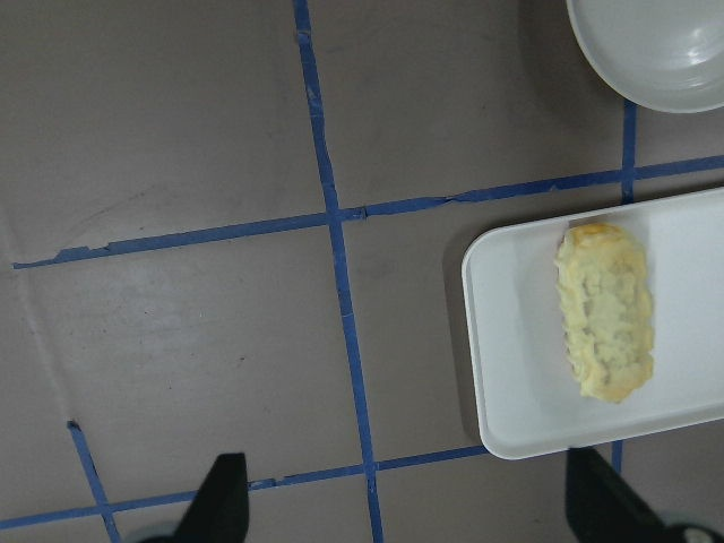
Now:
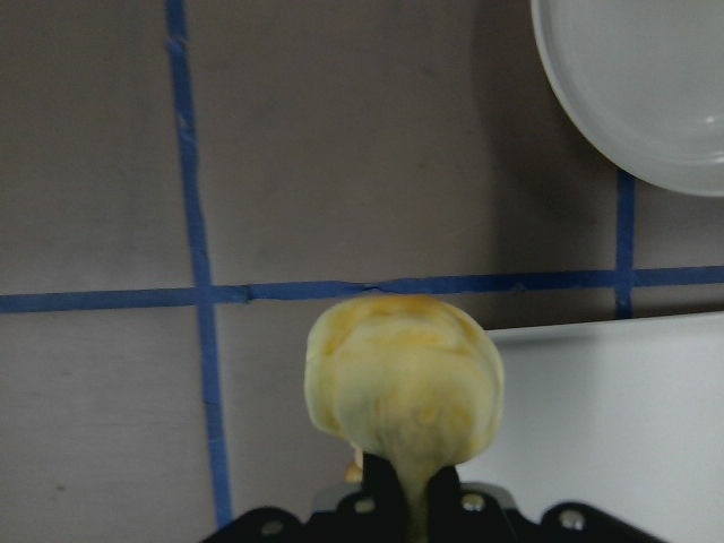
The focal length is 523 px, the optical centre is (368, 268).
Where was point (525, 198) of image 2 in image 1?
[557, 124]
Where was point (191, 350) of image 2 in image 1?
[328, 255]
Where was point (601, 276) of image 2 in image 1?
[611, 175]
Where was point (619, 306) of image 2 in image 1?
[624, 194]
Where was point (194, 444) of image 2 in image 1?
[334, 319]
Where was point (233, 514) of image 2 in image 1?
[360, 362]
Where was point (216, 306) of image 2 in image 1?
[343, 223]
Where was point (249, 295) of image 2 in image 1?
[365, 213]
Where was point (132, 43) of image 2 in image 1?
[268, 36]
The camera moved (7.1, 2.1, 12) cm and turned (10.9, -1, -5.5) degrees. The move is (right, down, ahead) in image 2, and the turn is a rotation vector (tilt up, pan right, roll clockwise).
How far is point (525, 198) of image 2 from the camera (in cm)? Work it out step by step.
In image 1: (557, 124)
Lens distortion: small
Corrected for the turn = (557, 124) rotated by (-10.9, 1, 5.5) degrees = (570, 245)
Parallax in y = 245 - 198 = 47 px
Pixels from centre = 245 - 268 = -23 px
Depth = (focal length * move down - pixels from centre * move ahead) / parallax = (523 * 2.1 - (-23) * 12) / 47 = (1098.3 - (-276)) / 47 = 1374.3 / 47 = 29.2 cm
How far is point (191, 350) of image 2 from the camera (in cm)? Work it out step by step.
In image 1: (328, 255)
Lens distortion: small
Corrected for the turn = (328, 255) rotated by (-10.9, 1, 5.5) degrees = (333, 352)
Parallax in x = 333 - 191 = 142 px
Pixels from centre = 333 - 368 = -35 px
Depth = (focal length * move right - pixels from centre * move ahead) / parallax = (523 * 7.1 - (-35) * 12) / 142 = (3713.3 - (-420)) / 142 = 4133.3 / 142 = 29.1 cm
